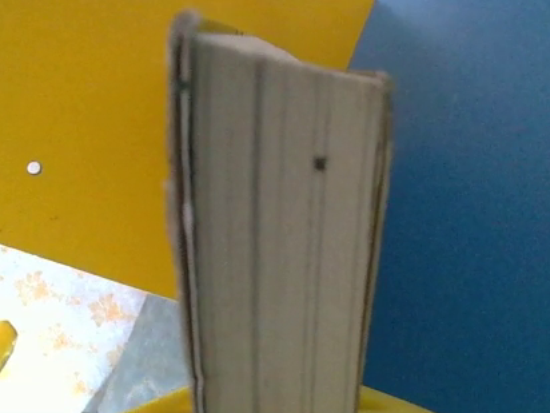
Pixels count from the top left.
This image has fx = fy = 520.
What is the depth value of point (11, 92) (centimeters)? 22.1cm.
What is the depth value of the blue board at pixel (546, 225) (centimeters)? 15.4cm.
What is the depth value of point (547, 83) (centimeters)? 17.5cm.
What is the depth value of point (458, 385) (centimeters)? 15.4cm.
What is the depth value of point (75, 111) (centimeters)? 23.4cm.
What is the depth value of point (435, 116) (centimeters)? 21.3cm.
